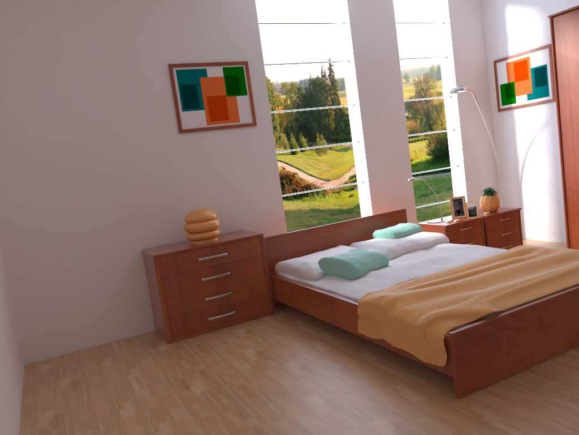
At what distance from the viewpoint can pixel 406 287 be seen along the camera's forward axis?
9.23 ft

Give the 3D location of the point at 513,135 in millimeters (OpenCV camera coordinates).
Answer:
(2269, -835, 5088)

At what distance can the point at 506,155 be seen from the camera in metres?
5.20

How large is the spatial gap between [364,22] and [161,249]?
271 cm

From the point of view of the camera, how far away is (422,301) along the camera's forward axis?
2.56 metres

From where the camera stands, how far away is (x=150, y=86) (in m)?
3.71

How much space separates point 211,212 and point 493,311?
2.09 meters

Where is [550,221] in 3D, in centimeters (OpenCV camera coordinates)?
(254, 4, 488)

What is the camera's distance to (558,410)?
199 cm

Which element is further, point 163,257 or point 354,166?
point 354,166

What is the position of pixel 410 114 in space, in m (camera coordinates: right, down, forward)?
(1.67, -1.41, 6.90)

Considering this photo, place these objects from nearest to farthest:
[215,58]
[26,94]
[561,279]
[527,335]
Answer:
[527,335] → [561,279] → [26,94] → [215,58]

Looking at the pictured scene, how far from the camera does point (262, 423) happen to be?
2198 millimetres

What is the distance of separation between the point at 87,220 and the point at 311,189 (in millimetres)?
3594

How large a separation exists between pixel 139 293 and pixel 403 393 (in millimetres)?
2189

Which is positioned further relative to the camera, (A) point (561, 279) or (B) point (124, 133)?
(B) point (124, 133)

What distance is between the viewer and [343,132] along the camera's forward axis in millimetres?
6753

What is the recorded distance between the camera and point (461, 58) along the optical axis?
5056 mm

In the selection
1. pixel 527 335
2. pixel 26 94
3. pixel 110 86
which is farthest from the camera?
pixel 110 86

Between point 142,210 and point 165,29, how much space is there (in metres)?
1.36

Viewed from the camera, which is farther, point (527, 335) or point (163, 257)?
point (163, 257)

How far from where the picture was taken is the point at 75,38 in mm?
3472

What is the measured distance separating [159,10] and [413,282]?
267 centimetres
